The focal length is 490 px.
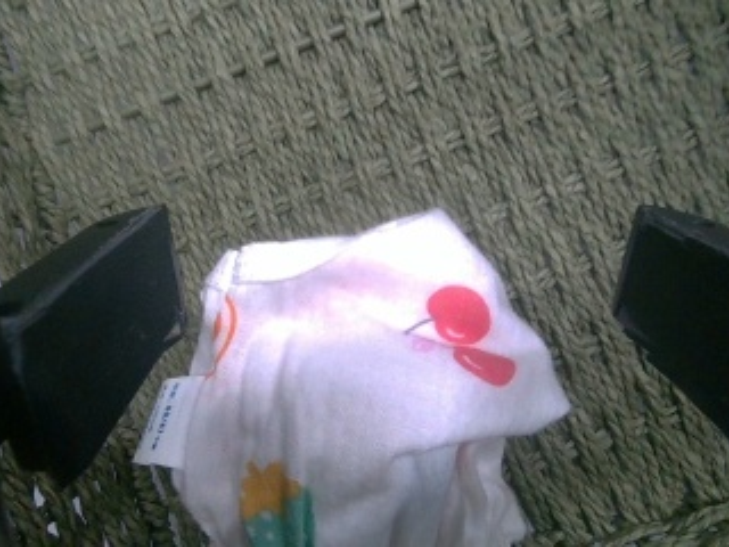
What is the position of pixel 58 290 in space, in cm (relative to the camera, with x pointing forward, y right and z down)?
(6.3, -4.0, 0.2)

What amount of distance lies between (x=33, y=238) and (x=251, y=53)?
0.089 meters

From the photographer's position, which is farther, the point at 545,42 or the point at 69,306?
the point at 545,42

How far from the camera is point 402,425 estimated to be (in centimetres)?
9.9

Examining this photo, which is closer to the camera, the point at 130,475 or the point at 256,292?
the point at 256,292

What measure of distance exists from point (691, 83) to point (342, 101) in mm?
111

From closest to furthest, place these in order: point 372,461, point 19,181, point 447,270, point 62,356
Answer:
point 62,356 < point 372,461 < point 447,270 < point 19,181

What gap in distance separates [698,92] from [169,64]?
16.9cm

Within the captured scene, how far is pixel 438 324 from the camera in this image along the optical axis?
0.118 m

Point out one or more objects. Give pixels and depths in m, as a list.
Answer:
- cherry-print white cloth [358, 377]: 0.105 m

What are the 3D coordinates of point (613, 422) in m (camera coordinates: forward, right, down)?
(0.159, 0.080, 0.048)

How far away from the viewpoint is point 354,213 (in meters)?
0.160

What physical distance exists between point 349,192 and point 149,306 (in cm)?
9.0

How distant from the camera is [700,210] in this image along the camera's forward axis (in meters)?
0.158

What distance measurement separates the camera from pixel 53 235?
159 millimetres

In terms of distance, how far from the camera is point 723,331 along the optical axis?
0.072 metres

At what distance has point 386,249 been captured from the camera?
12.0 centimetres

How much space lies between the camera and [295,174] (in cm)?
16.0
